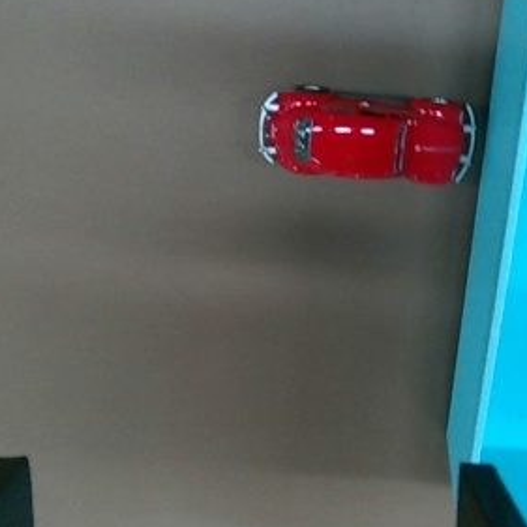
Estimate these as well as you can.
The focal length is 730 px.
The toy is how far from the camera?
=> About 37.1 cm
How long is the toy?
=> About 11.8 cm
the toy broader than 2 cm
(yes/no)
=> Yes
